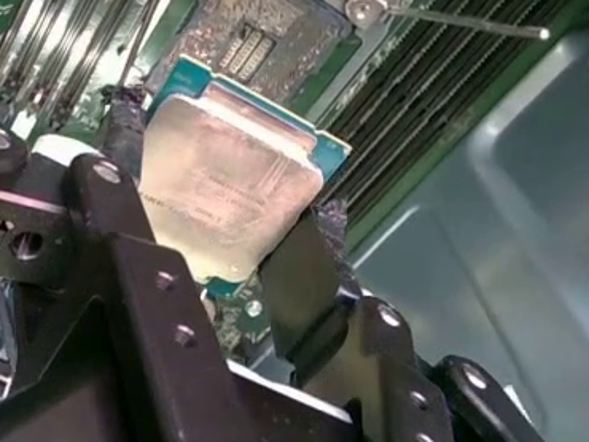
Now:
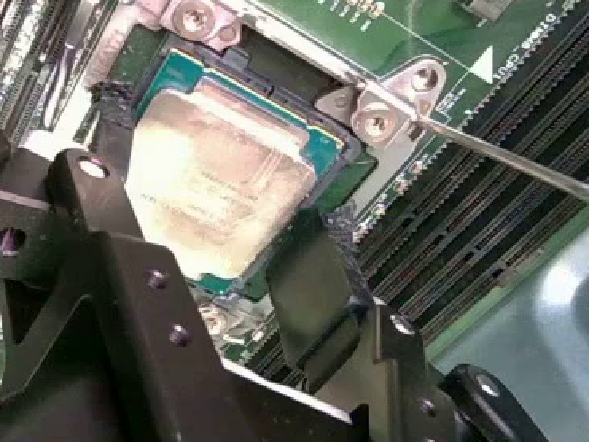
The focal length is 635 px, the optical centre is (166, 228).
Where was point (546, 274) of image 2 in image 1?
[477, 132]
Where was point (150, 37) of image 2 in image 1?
out of view
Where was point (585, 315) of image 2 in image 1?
[498, 152]
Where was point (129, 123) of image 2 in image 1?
[203, 1]
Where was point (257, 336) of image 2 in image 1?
hidden
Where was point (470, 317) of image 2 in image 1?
[424, 165]
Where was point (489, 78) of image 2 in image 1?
out of view
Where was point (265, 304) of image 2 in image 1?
hidden
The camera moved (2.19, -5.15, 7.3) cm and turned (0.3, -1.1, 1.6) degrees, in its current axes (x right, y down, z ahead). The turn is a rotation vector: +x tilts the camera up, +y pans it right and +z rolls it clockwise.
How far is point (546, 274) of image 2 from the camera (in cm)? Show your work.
Match in image 1: (477, 132)
Lens distortion: small
With the camera's turn undone = (477, 132) rotated by (-0.3, 1.1, -1.6) degrees = (489, 126)
Parallax in y = 126 - 274 = -148 px
Pixels from centre = 126 - 228 = -102 px
Depth = (focal length * move down - pixels from centre * move ahead) / parallax = (635 * (-5.15) - (-102) * 7.3) / (-148) = (-3270.25 - (-744.6)) / (-148) = -2525.65 / (-148) = 17.1 cm
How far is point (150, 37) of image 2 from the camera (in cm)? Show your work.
Match in image 1: out of view, so can't triangulate
Depth by eye ~ 13.5 cm
